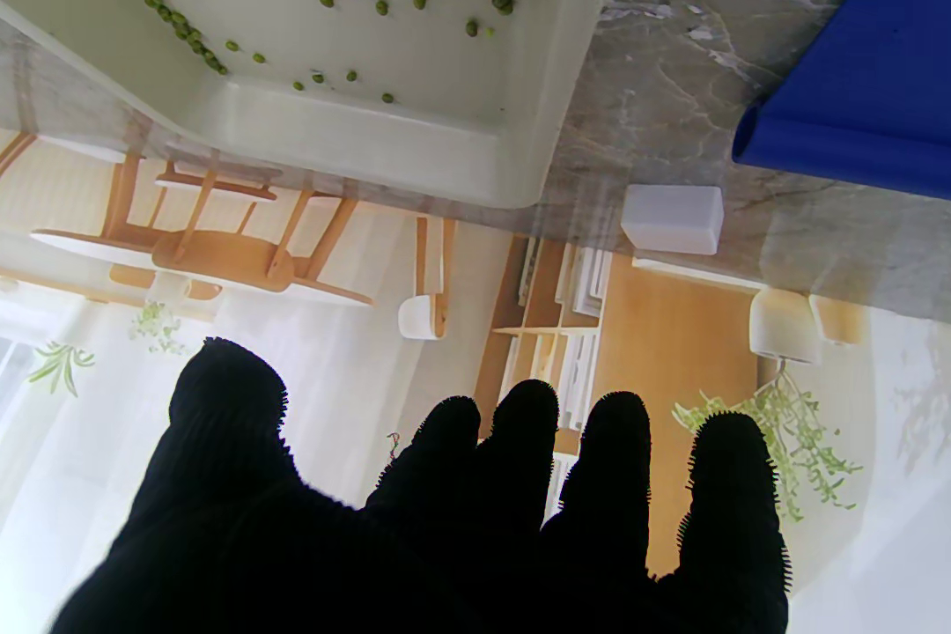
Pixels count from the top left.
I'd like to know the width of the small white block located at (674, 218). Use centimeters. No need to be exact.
6 cm
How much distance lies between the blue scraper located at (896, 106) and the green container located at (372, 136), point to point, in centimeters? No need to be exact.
25 cm
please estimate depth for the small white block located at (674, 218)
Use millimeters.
311 mm
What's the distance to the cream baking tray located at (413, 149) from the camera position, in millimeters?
290 mm
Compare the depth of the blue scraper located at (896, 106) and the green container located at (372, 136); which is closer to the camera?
the blue scraper
